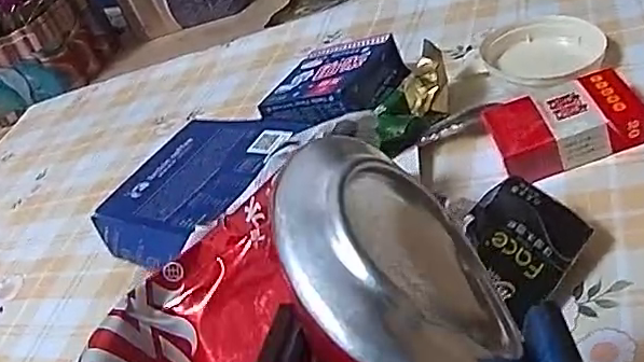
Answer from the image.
How long would the red-and-white packet @ <593, 117> be if I held it up to a ruler in mm?

89

Between the red-and-white packet @ <593, 117> and the white dish @ <546, 50>, what's closest to the camera?

red-and-white packet

depth from camera for the large blue box @ <192, 181>
Give it in mm.

415

What is the distance between the white dish @ <546, 50> and the large blue box @ <192, 181>, measured point to point in mm?

269

